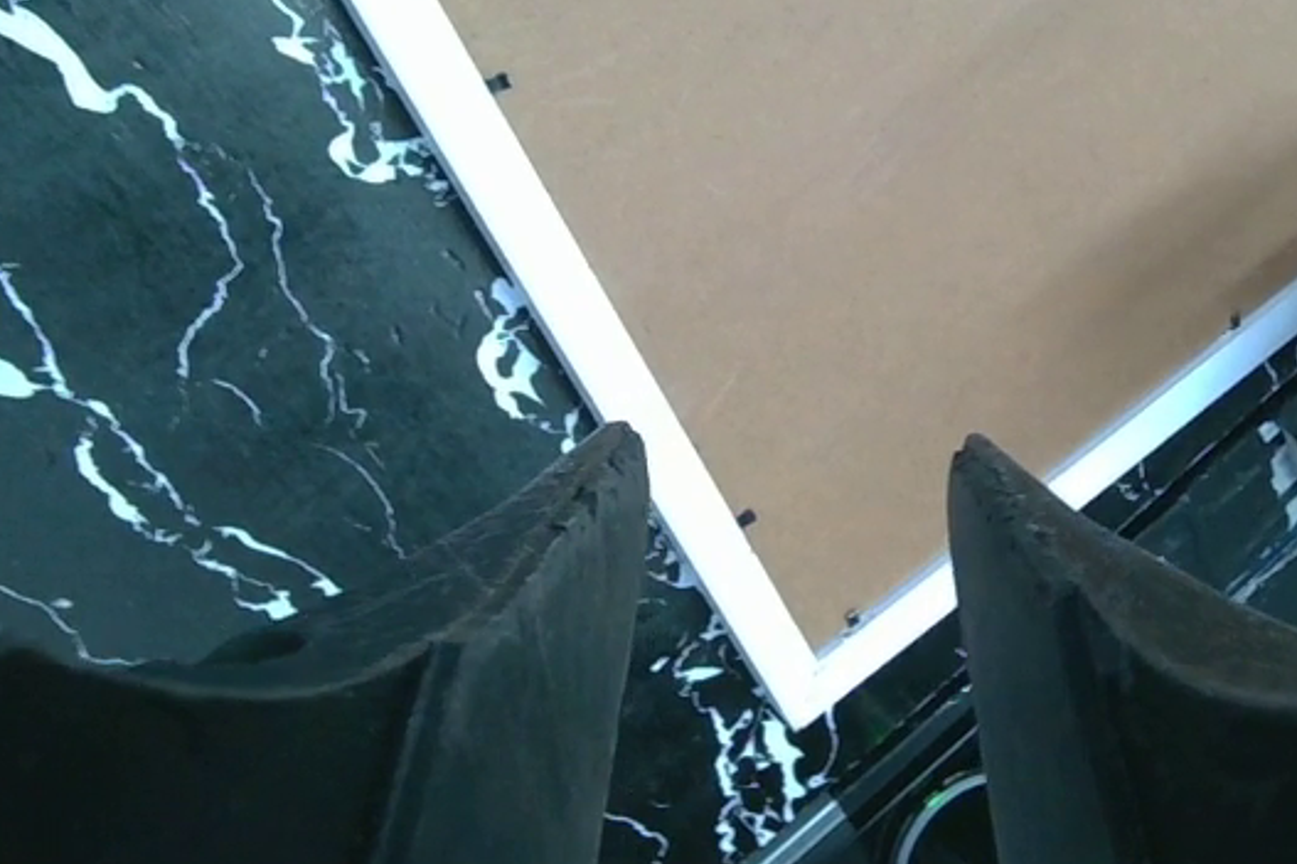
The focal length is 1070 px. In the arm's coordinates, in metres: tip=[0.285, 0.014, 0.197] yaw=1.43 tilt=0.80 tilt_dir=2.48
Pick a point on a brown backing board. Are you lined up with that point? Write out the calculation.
Brown backing board: at (963, 8)
Spot straight below the gripper: (529, 275)
Error right in the picture ≈ 0.138 m
Error up in the picture ≈ 0.075 m
Picture right, in the arm's axes = (cos(yaw), sin(yaw)) = (cos(1.43), sin(1.43)) = (0.140, 0.990)
Picture up, in the arm's axes = (-sin(yaw), cos(yaw)) = (-0.990, 0.140)
Move = error right × picture right + error up × picture up = 0.138 × (0.140, 0.990) + 0.075 × (-0.990, 0.140) = (-0.055, 0.147) m
New position = tip + move = (0.285, 0.014) + (-0.055, 0.147) = (0.230, 0.161) m
Length of the move = √((-0.055)² + 0.147²) = 0.157 m
Lined up (within 0.02 m)? 0.157 ≥ 0.02, so no
